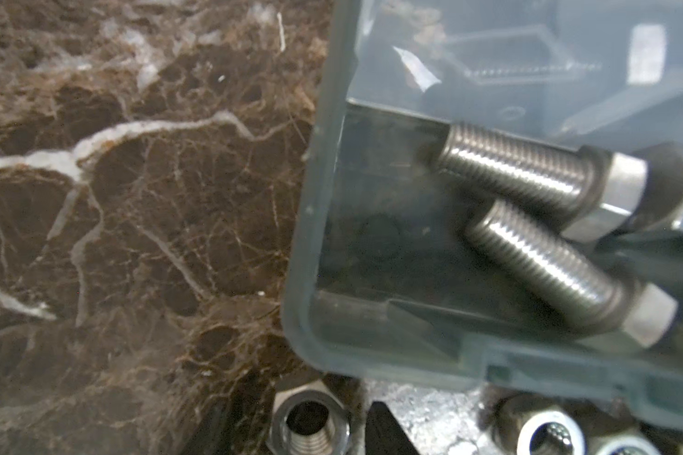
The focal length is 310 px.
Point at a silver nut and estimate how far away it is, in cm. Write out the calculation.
Location: (308, 440)
Opposite edges: (266, 441), (350, 417)
Apparent span = √((350 - 266)² + (441 - 417)²) = 87 px
Real span ≈ 2.6 cm
Depth = focal length × real span / apparent span = 310 × 2.6 / 87 = 9.3 cm
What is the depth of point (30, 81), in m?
0.103
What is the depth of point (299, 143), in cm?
10.5
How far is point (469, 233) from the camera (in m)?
0.095
